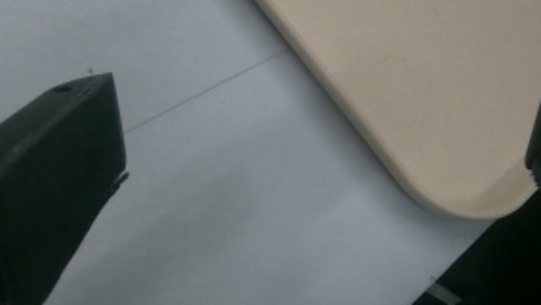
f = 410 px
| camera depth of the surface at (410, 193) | 16.4 centimetres |
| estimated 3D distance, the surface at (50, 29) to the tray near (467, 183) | 17.9 centimetres |
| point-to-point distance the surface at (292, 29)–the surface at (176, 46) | 4.9 centimetres |
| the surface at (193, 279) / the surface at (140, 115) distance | 6.3 centimetres |
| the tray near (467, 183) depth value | 17.0 centimetres |
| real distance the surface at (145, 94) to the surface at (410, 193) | 11.2 centimetres |
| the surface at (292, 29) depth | 17.1 centimetres |
